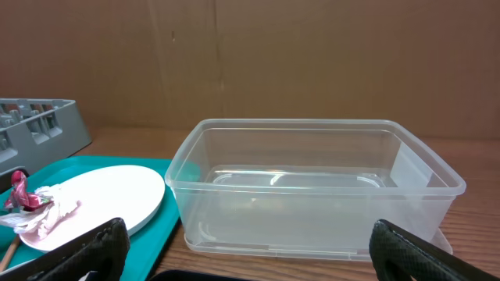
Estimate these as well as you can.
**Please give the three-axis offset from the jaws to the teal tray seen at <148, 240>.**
129 millimeters left, 183 millimeters down and 169 millimeters forward, gripper frame.

